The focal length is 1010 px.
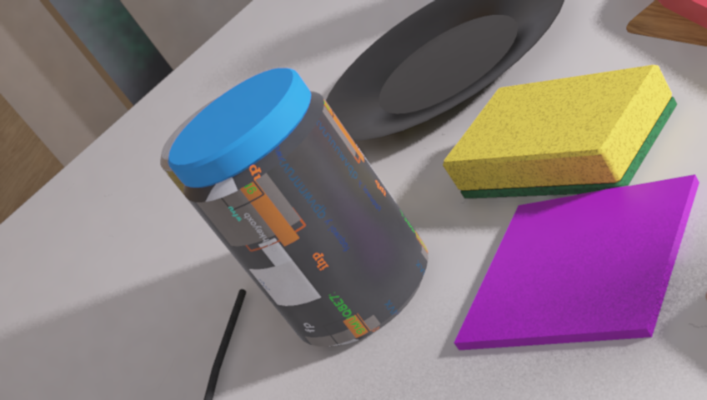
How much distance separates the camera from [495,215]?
0.554 m

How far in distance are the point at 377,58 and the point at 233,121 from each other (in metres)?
0.328

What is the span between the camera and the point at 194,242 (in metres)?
0.757

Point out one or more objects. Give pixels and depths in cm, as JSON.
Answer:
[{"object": "plate", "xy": [436, 62], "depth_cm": 75.7}, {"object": "sponge", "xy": [562, 135], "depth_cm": 52.4}]

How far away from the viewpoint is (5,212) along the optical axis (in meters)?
3.741

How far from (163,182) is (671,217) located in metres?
0.544

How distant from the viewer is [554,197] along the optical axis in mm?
536

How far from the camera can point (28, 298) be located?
863 mm

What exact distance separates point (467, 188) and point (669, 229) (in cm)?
14.5

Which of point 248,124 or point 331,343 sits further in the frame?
point 331,343

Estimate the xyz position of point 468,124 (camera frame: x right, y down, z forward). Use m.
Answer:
(0.075, -0.049, 0.657)

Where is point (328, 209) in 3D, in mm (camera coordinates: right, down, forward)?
(-12, 5, 495)

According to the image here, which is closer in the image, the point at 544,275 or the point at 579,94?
the point at 544,275

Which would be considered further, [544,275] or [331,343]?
[331,343]

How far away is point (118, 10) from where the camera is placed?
10.987ft

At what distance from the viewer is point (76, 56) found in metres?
3.894

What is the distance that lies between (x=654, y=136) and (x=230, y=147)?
0.219 m

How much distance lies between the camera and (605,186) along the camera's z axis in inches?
20.00
